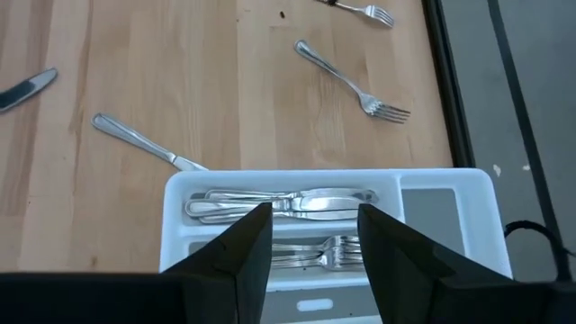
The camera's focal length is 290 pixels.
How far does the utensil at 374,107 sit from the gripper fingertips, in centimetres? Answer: 33.6
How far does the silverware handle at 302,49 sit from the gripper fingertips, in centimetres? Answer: 35.8
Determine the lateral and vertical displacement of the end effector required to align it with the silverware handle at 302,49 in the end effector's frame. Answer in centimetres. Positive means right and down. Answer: 0.9, -6.3
